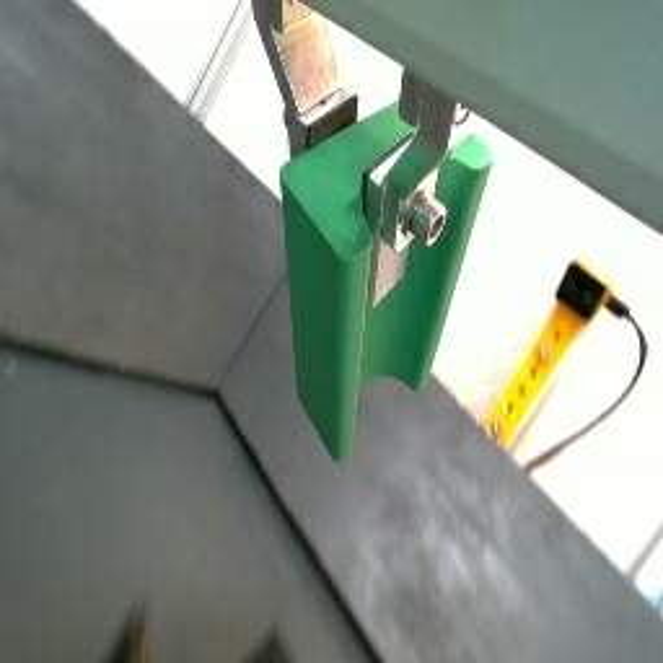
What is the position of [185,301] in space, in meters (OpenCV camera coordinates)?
(-0.131, -0.023, 0.385)

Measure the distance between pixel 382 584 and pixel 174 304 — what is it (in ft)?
0.836

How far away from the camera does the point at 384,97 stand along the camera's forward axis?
0.679m

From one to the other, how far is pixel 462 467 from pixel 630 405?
0.209m

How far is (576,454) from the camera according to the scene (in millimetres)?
449

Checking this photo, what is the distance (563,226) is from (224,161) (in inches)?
15.78

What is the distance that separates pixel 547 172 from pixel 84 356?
52.6 cm

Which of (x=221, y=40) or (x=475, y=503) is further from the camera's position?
(x=221, y=40)

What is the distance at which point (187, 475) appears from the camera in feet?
0.994

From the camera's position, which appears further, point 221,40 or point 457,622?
point 221,40

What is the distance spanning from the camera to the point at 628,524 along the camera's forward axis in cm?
41.5

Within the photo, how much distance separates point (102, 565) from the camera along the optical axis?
204 mm

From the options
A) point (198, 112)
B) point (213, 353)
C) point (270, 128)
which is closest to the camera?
point (213, 353)

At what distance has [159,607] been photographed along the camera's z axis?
210 millimetres

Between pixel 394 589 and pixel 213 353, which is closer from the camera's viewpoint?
pixel 394 589

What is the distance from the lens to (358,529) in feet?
1.119

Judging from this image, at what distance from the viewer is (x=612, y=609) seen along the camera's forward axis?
32.0cm

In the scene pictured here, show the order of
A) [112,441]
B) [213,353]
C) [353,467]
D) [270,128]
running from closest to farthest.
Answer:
[112,441] → [353,467] → [213,353] → [270,128]

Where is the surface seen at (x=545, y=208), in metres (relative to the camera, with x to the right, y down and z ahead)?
(0.271, -0.116, 0.493)

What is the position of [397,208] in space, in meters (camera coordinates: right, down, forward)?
(0.019, -0.025, 0.106)

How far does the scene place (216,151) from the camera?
1.431 feet

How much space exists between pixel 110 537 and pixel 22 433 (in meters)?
0.068

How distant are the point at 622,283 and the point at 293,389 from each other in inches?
14.83
